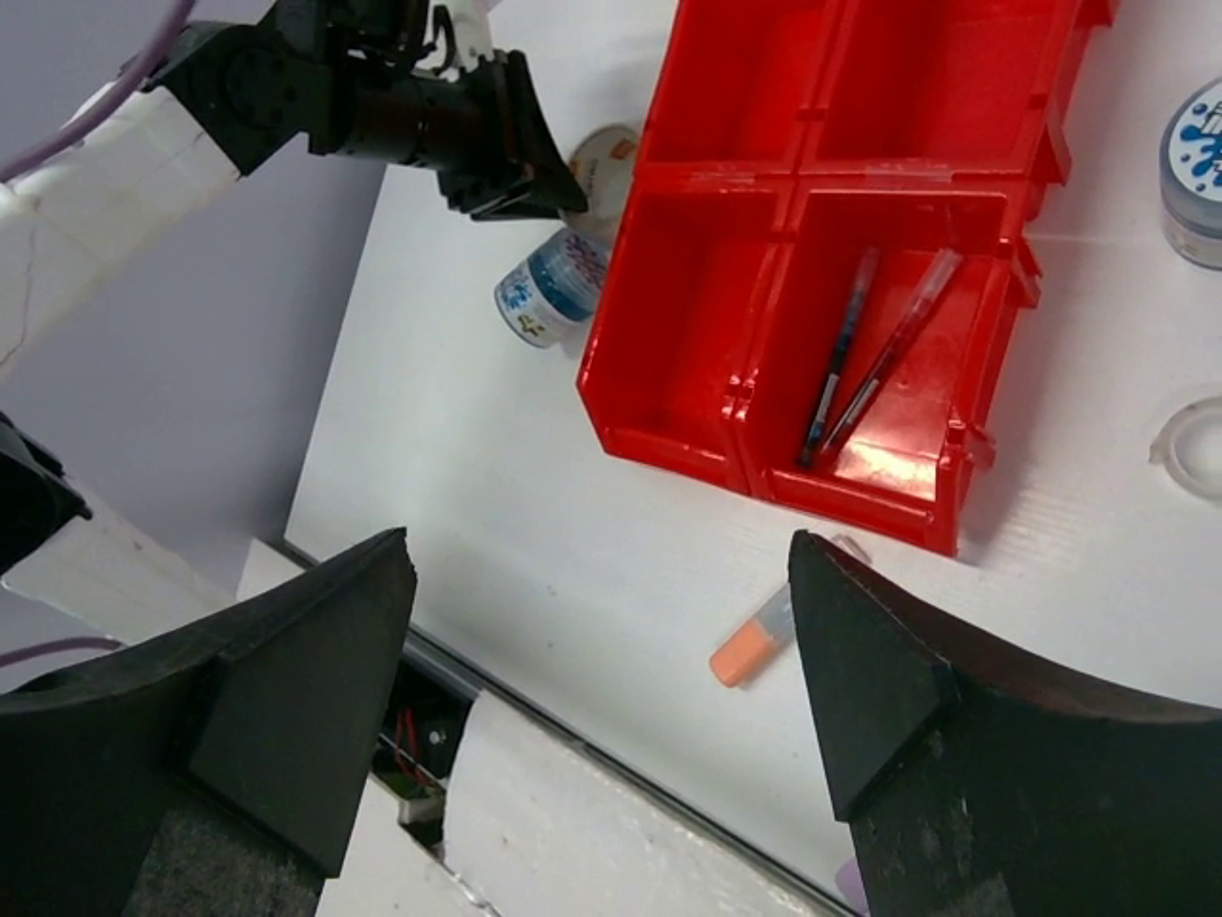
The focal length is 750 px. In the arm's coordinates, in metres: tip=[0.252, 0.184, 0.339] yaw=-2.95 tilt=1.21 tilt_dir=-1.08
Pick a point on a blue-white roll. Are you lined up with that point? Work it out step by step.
Blue-white roll: pixel (1190, 157)
Going straight down, the gripper lands at: (985, 602)
Error right in the picture ≈ 0.114 m
Error up in the picture ≈ 0.179 m
Picture right, in the arm's axes = (cos(yaw), sin(yaw)) = (cos(-2.95), sin(-2.95)) = (-0.982, -0.190)
Picture up, in the arm's axes = (-sin(yaw), cos(yaw)) = (0.190, -0.982)
Move = error right × picture right + error up × picture up = 0.114 × (-0.982, -0.190) + 0.179 × (0.190, -0.982) = (-0.078, -0.197) m
New position = tip + move = (0.252, 0.184) + (-0.078, -0.197) = (0.174, -0.013) m
Length of the move = √((-0.078)² + (-0.197)²) = 0.212 m
Lined up (within 0.02 m)? 0.212 ≥ 0.02, so no
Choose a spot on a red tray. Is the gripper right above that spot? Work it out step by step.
Red tray: pixel (821, 132)
Going straight down, the gripper lands at: (985, 602)
Error right in the picture ≈ -0.040 m
Error up in the picture ≈ 0.251 m
Picture right, in the arm's axes = (cos(yaw), sin(yaw)) = (cos(-2.95), sin(-2.95)) = (-0.982, -0.190)
Picture up, in the arm's axes = (-sin(yaw), cos(yaw)) = (0.190, -0.982)
Move = error right × picture right + error up × picture up = -0.040 × (-0.982, -0.190) + 0.251 × (0.190, -0.982) = (0.087, -0.239) m
New position = tip + move = (0.252, 0.184) + (0.087, -0.239) = (0.339, -0.055) m
Length of the move = √(0.087² + (-0.239)²) = 0.254 m
Lined up (within 0.02 m)? 0.254 ≥ 0.02, so no
